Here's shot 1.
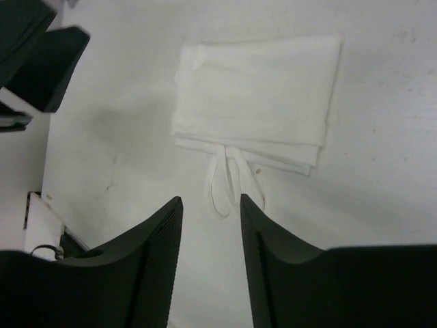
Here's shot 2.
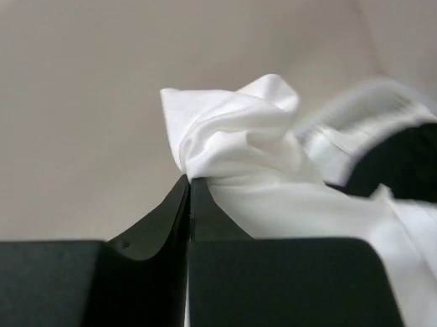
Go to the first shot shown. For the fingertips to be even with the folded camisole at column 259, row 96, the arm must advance 13 cm.
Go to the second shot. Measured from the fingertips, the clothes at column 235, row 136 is 3 cm away.
